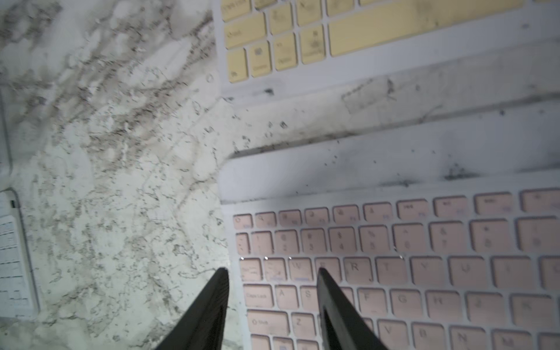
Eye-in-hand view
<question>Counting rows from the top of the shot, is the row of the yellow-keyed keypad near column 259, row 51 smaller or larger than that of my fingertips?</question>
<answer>smaller</answer>
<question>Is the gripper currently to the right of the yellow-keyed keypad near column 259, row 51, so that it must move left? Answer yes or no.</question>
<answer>yes</answer>
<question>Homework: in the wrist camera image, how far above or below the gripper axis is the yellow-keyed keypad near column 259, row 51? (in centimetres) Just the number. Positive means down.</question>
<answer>-9.5</answer>
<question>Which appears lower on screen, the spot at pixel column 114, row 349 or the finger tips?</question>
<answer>the spot at pixel column 114, row 349</answer>
